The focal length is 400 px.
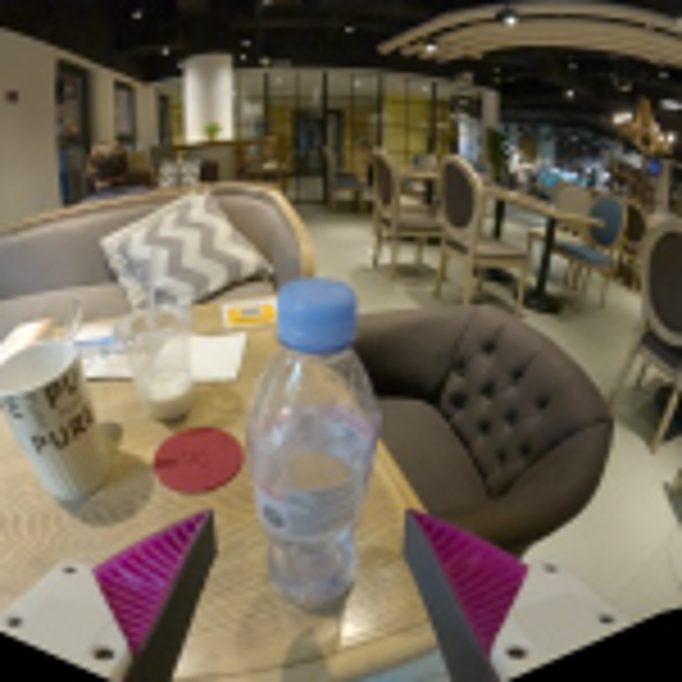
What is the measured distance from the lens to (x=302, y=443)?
0.162m

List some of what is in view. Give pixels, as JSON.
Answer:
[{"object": "water bottle", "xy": [315, 452]}]

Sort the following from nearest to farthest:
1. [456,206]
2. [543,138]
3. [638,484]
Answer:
[638,484] < [456,206] < [543,138]

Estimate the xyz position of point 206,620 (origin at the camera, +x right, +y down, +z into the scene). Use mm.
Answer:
(-91, 194, 214)

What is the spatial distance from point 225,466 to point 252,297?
0.930m

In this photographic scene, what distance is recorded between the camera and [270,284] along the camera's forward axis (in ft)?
4.392

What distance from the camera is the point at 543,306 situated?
2624 mm

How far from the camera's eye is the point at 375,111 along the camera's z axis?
5661 mm

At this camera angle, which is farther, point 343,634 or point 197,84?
point 197,84

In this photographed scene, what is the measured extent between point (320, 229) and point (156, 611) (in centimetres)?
470.6

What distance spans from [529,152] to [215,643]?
26.694 feet

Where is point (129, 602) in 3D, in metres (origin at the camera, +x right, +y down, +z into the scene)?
(-0.052, 0.066, 0.073)

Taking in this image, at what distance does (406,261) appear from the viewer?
3486 millimetres

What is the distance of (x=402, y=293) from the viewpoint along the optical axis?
2.788 m

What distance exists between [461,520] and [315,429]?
1.168ft

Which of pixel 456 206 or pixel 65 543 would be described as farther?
pixel 456 206

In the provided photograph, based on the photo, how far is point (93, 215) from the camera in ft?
4.287

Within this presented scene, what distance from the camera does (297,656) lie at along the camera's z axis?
197 mm
